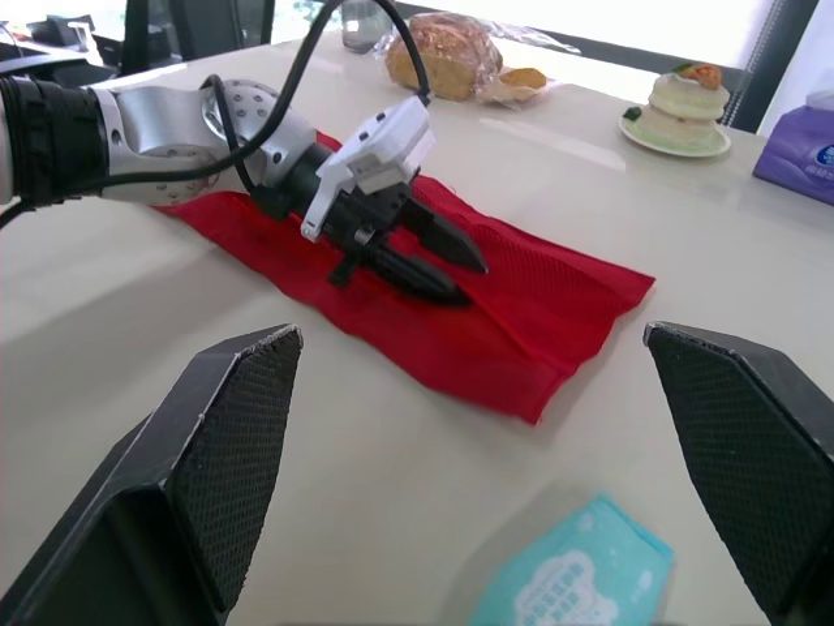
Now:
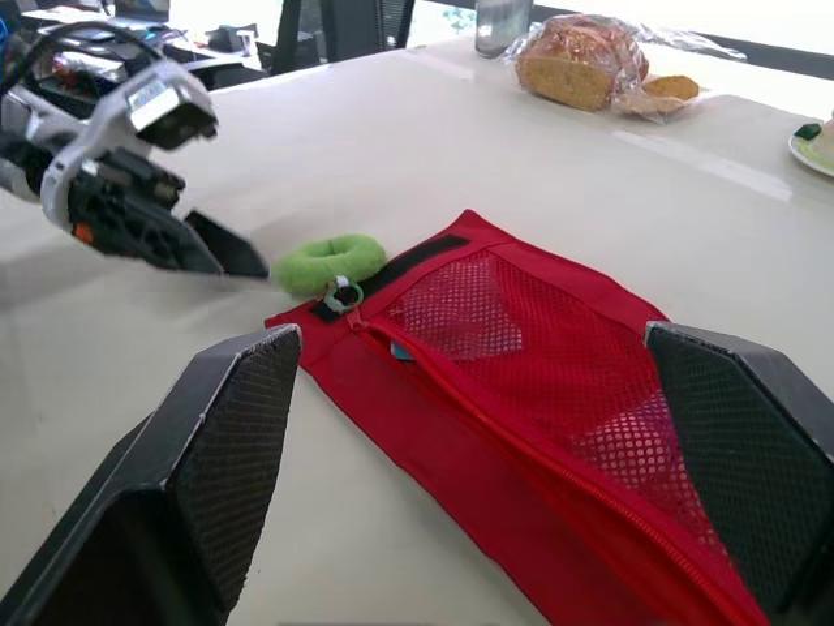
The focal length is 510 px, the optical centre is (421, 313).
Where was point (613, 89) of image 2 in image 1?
[475, 81]
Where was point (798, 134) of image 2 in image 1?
[625, 116]
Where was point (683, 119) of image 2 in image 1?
[536, 105]
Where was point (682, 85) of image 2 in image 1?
[532, 76]
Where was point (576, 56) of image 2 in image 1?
[440, 51]
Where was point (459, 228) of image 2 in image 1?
hidden
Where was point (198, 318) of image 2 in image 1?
[113, 320]
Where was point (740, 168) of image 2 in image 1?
[586, 146]
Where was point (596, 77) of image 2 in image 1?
[459, 70]
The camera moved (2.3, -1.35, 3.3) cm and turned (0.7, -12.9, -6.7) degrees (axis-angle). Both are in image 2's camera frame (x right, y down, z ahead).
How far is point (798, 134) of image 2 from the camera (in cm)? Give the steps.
Match in image 1: (625, 116)
Lens distortion: small
Corrected for the turn = (625, 116) rotated by (-0.7, 12.9, 6.7) degrees = (798, 133)
Disparity in y = 133 - 134 = -1 px, too small to triangulate
Estimated depth: about 46.6 cm
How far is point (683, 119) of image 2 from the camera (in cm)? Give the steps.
Match in image 1: (536, 105)
Lens distortion: small
Corrected for the turn = (536, 105) rotated by (-0.7, 12.9, 6.7) degrees = (690, 118)
Disparity in x = 690 - 683 = 7 px, too small to triangulate
Estimated depth: about 54.1 cm
